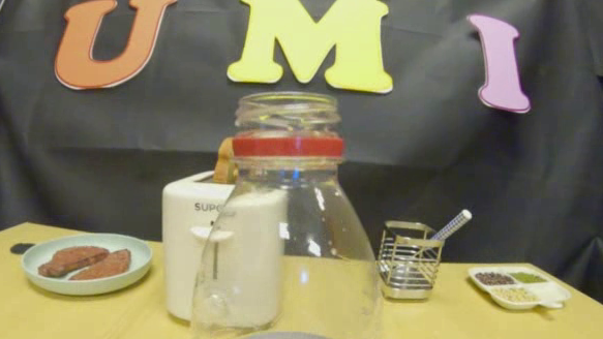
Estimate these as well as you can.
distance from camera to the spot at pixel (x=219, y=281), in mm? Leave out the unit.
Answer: 88
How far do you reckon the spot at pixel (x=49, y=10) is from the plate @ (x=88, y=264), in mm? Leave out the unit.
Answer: 844
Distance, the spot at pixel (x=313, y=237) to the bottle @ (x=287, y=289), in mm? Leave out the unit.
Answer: 18
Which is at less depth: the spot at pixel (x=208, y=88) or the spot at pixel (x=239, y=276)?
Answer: spot at pixel (x=239, y=276)
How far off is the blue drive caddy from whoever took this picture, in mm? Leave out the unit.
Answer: no blue drive caddy in view
